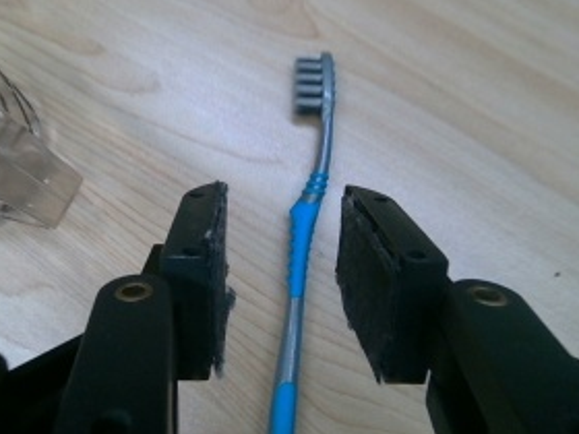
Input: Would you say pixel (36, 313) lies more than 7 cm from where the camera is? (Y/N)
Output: Y
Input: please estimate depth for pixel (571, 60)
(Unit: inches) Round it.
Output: Looks like 8 in.
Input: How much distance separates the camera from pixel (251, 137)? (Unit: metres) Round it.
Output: That's 0.19 m.
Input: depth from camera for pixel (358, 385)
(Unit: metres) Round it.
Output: Close to 0.18 m.
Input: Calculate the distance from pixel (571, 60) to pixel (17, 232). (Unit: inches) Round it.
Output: Approximately 10 in.
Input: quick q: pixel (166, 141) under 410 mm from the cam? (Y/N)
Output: Y
